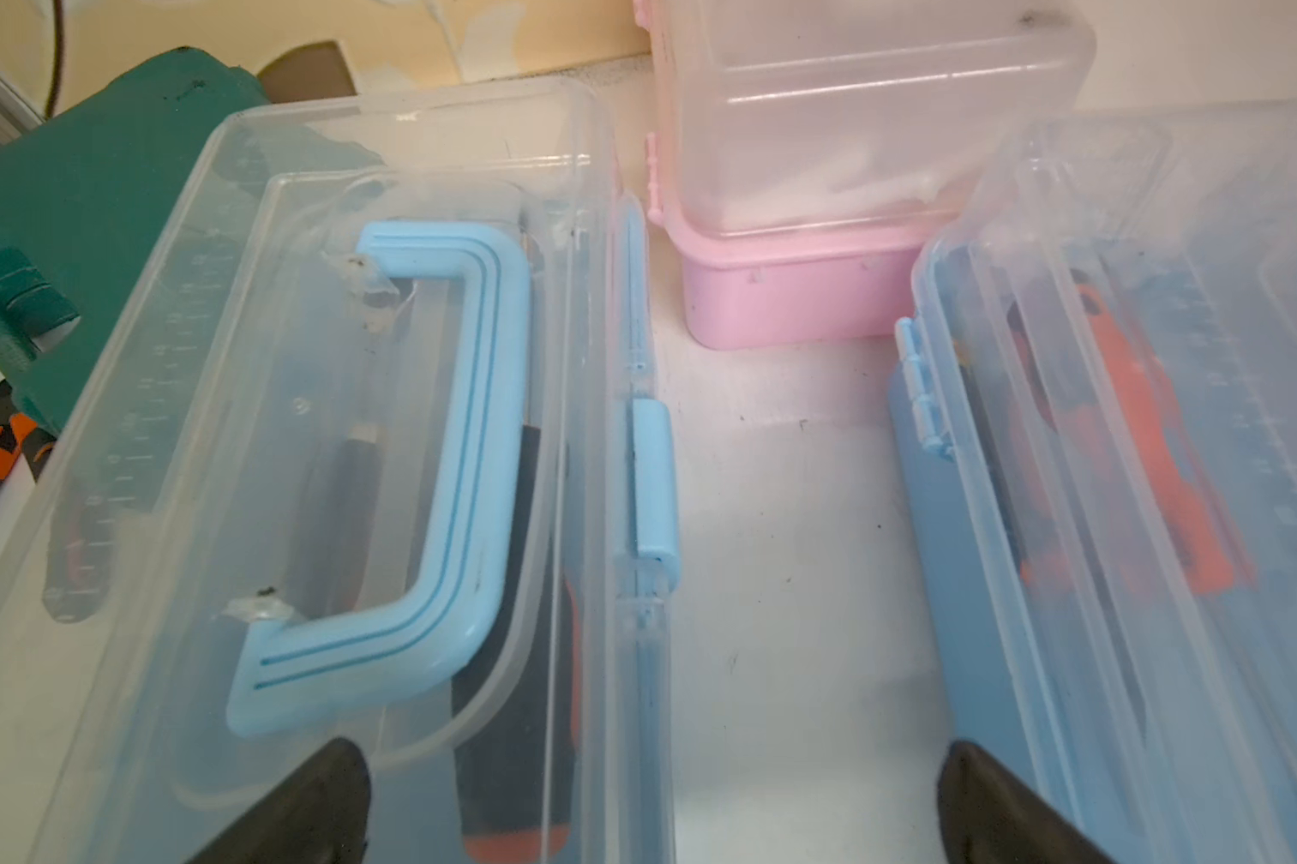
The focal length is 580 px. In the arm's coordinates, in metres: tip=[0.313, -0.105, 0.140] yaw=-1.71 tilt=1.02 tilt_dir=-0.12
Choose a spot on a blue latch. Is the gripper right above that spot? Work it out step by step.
Blue latch: pixel (654, 476)
Going straight down, the gripper lands at: (667, 797)
Gap right in the picture ≈ -0.001 m
Gap up in the picture ≈ 0.075 m
Picture right, in the arm's axes = (cos(yaw), sin(yaw)) = (cos(-1.71), sin(-1.71)) = (-0.139, -0.990)
Picture up, in the arm's axes = (-sin(yaw), cos(yaw)) = (0.990, -0.139)
Move = gap right × picture right + gap up × picture up = -0.001 × (-0.139, -0.990) + 0.075 × (0.990, -0.139) = (0.074, -0.009) m
Goal = tip + move = (0.313, -0.105) + (0.074, -0.009) = (0.387, -0.114) m
Length of the move = √(0.074² + (-0.009)²) = 0.075 m
Lined up (within 0.02 m)? 0.075 ≥ 0.02, so no
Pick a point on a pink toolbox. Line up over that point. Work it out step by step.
Pink toolbox: pixel (859, 113)
Going straight down, the gripper lands at: (667, 797)
Gap right in the picture ≈ 0.069 m
Gap up in the picture ≈ 0.183 m
Picture right, in the arm's axes = (cos(yaw), sin(yaw)) = (cos(-1.71), sin(-1.71)) = (-0.139, -0.990)
Picture up, in the arm's axes = (-sin(yaw), cos(yaw)) = (0.990, -0.139)
Move = gap right × picture right + gap up × picture up = 0.069 × (-0.139, -0.990) + 0.183 × (0.990, -0.139) = (0.172, -0.094) m
Goal = tip + move = (0.313, -0.105) + (0.172, -0.094) = (0.485, -0.199) m
Length of the move = √(0.172² + (-0.094)²) = 0.196 m
Lined up to begin with (within 0.02 m)? 0.196 ≥ 0.02, so no
